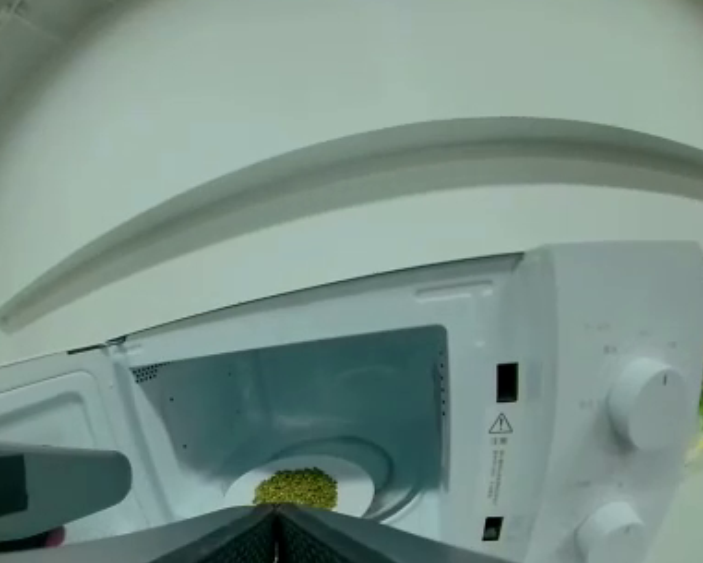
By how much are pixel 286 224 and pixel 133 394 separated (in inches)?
8.80

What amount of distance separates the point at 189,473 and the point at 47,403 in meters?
0.19

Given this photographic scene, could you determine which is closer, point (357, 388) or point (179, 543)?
point (179, 543)

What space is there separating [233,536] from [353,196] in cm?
17.1

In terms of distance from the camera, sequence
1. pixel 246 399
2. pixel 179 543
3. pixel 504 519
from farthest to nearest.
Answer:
pixel 246 399 → pixel 504 519 → pixel 179 543

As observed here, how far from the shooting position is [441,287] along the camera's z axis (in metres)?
0.15

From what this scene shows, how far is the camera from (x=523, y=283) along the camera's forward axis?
0.463ft

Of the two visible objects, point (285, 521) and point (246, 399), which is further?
point (246, 399)

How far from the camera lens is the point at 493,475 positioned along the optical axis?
14.1cm

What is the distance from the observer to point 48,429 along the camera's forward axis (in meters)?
0.12

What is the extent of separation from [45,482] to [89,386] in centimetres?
19.1

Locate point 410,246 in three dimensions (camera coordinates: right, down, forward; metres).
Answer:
(0.031, -0.019, 0.156)

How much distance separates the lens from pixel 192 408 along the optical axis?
286mm

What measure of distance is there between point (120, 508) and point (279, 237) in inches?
11.76

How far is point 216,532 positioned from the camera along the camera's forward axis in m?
0.06

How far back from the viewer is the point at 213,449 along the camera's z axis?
0.977 feet

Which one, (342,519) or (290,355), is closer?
(342,519)

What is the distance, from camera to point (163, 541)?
44 mm

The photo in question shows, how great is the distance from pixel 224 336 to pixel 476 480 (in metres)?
0.20

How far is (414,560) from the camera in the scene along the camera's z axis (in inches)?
2.05

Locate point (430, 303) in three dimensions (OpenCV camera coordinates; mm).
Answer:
(43, 11, 156)

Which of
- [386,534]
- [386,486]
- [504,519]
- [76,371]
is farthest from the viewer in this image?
[386,486]

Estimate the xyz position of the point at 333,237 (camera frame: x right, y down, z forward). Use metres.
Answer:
(-0.010, -0.026, 0.166)
